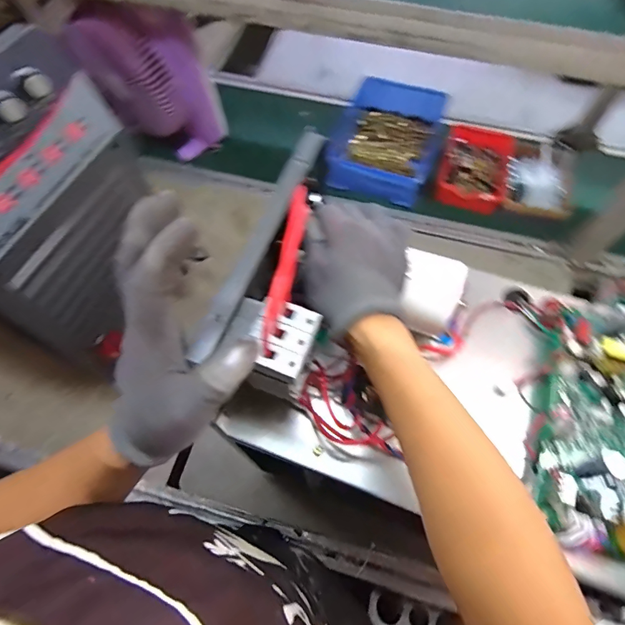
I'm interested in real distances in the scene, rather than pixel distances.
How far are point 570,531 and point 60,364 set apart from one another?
68.8 centimetres

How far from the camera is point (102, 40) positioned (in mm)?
794

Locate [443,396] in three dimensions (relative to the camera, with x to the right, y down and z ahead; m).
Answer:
(0.089, 0.057, 0.280)

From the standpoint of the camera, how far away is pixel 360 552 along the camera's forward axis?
2.039 feet

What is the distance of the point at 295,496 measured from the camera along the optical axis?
636 millimetres

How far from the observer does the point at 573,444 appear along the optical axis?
13.98 inches

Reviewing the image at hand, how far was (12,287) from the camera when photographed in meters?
0.485

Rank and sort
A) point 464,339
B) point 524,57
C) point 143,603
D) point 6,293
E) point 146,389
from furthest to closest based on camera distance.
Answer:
point 524,57 > point 6,293 > point 464,339 > point 146,389 > point 143,603

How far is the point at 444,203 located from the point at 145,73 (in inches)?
26.05

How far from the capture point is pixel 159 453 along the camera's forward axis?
0.269 meters

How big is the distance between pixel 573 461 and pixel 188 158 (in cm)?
97.4

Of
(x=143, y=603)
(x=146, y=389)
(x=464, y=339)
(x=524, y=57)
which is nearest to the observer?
(x=143, y=603)

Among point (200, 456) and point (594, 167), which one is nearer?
point (200, 456)

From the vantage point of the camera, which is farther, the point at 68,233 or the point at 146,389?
the point at 68,233

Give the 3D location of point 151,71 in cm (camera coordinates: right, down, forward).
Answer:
(-32.2, -48.2, 83.2)

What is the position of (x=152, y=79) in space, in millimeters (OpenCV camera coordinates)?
(-326, -473, 846)

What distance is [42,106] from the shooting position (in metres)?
0.445

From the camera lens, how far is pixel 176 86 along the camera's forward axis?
0.835 metres

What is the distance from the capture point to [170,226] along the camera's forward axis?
22.7 centimetres

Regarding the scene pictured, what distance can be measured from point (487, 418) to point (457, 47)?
0.518 m

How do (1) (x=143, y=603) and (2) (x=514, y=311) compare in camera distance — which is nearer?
(1) (x=143, y=603)

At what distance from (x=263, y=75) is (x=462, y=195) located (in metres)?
0.691

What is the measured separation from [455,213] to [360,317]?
0.667 meters
